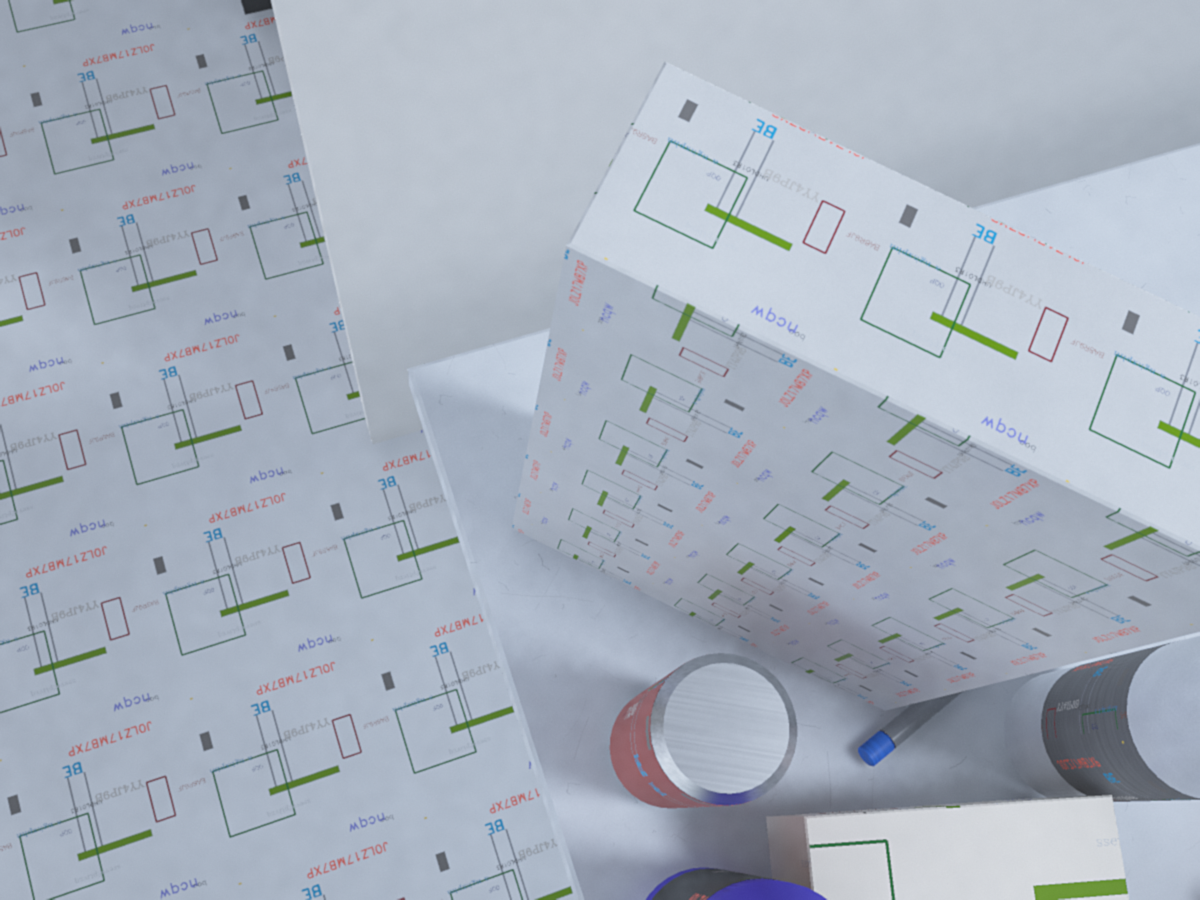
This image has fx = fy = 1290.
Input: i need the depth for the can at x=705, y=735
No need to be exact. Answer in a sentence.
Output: The can at x=705, y=735 is at a depth of 450 mm.
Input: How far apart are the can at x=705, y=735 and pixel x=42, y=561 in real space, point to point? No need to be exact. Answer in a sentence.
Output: The vector from the can at x=705, y=735 to pixel x=42, y=561 has a length of 989 mm.
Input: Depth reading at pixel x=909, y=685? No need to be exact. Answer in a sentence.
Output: The estimated depth of pixel x=909, y=685 from the camera is 532 mm.
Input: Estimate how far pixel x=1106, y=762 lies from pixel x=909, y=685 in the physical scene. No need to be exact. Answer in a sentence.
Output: The segment joining pixel x=909, y=685 and pixel x=1106, y=762 has a length of 81 mm.
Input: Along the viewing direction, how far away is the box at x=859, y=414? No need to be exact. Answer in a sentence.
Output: From the lens, the box at x=859, y=414 is about 315 mm away.
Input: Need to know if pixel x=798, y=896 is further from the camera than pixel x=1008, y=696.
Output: No.
